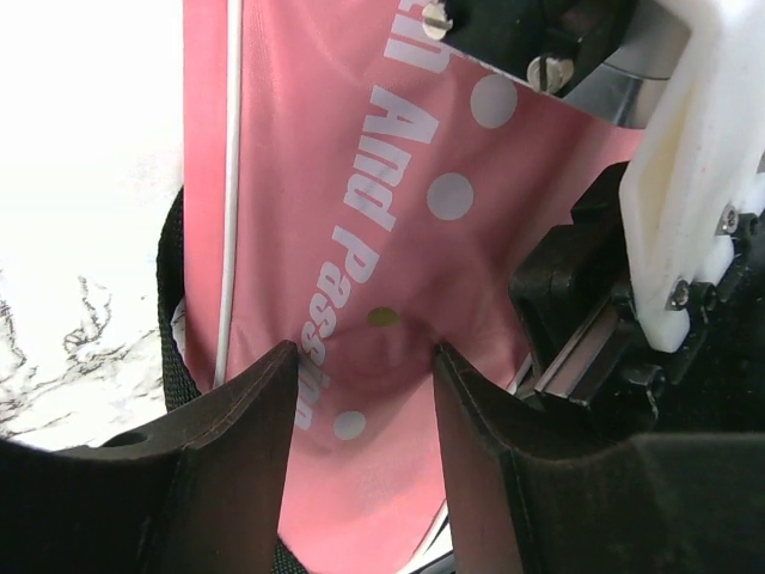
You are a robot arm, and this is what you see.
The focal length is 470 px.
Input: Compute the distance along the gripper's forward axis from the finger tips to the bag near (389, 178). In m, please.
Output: 0.022 m
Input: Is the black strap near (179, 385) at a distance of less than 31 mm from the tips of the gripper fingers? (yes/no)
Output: no
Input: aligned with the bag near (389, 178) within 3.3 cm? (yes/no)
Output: no
